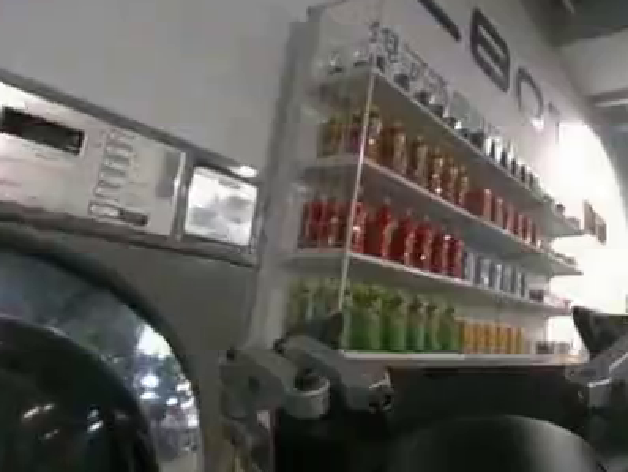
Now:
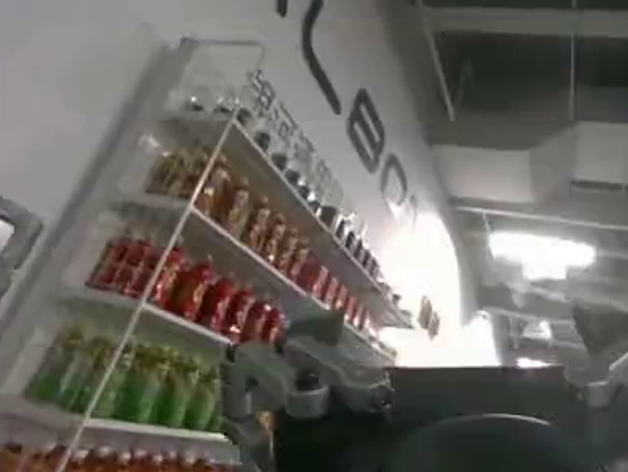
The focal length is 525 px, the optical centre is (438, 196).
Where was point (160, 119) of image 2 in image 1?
[311, 89]
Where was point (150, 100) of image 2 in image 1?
[299, 74]
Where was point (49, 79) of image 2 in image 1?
[219, 80]
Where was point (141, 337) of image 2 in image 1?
[353, 280]
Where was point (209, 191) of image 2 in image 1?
[371, 141]
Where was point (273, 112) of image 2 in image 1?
[402, 56]
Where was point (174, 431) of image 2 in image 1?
[402, 355]
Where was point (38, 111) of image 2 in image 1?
[219, 109]
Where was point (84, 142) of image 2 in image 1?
[260, 127]
